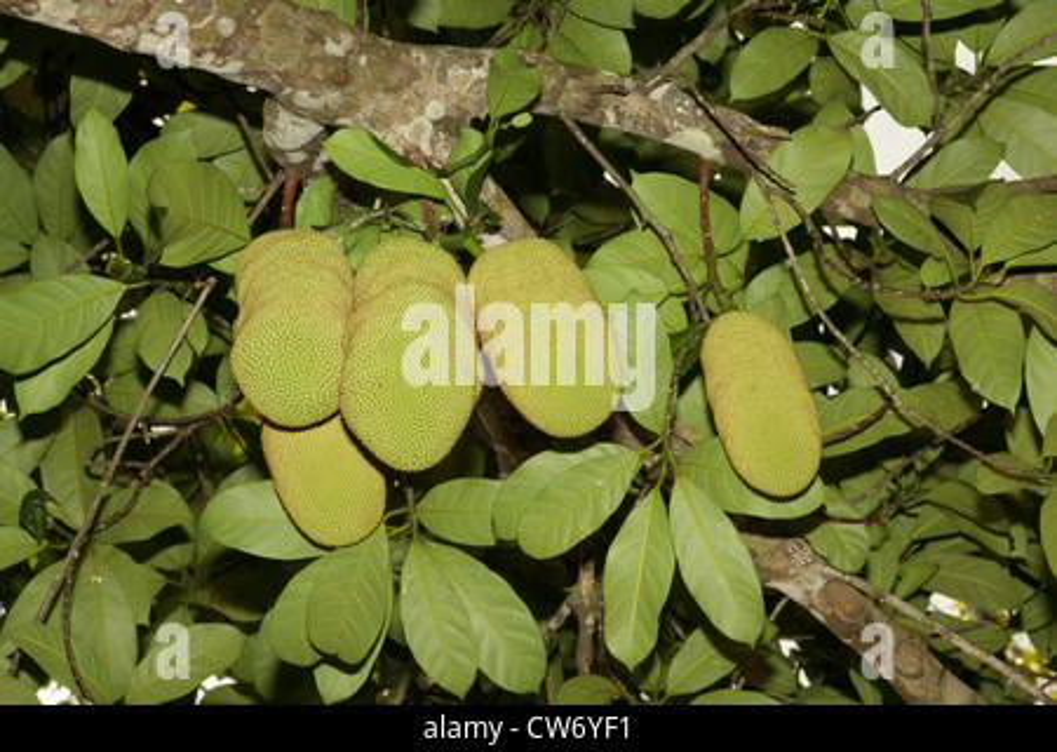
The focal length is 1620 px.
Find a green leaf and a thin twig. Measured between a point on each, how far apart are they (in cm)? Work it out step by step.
Green leaf: at (637, 581), depth ≈ 213.5 cm
Thin twig: at (116, 461), depth ≈ 227.3 cm
Offset across the image ≈ 73.8 cm
Depth offset = 227.3 - 213.5 = 13.8 cm
Distance = sqrt(offset across the image^2 + depth offset^2) = sqrt(73.8^2 + 13.8^2) = 75.1 cm
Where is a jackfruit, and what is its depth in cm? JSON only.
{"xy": [412, 363], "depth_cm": 185.1}
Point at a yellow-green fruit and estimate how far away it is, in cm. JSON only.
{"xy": [292, 325], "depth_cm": 190.3}
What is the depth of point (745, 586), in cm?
211.2
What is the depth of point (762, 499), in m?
2.125
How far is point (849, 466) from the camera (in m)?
2.829
